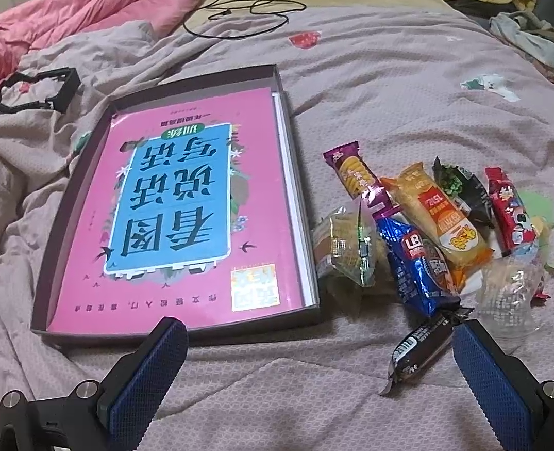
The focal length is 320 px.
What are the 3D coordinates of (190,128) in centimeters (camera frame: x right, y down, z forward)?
(-10.0, -10.8, 33.8)

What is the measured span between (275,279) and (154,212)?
130 mm

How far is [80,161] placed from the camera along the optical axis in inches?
11.60

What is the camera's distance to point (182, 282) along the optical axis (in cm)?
22.7

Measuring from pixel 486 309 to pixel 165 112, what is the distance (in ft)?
1.268

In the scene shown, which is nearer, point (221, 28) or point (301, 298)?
point (301, 298)

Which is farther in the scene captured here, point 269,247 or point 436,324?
point 269,247

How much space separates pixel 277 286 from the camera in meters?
0.218

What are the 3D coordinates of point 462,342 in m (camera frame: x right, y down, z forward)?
(0.063, 0.041, 0.091)

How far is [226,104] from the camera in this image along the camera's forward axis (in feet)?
1.159

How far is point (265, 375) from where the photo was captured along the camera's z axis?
183mm

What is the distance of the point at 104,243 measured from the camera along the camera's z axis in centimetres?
25.8

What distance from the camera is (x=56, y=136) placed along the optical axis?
0.339 metres

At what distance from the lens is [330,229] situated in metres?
0.178

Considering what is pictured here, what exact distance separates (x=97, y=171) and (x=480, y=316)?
15.23 inches

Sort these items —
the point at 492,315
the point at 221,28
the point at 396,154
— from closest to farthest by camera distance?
the point at 492,315 < the point at 396,154 < the point at 221,28

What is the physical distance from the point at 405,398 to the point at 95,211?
31.0 centimetres

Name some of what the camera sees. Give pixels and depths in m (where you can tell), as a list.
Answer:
- orange pack (438, 220): 0.206 m
- shallow dark box (290, 159)
- purple pack (356, 178): 0.241 m
- red pack (510, 212): 0.191 m
- clear wrapper (505, 297)
- pink duvet (72, 16)
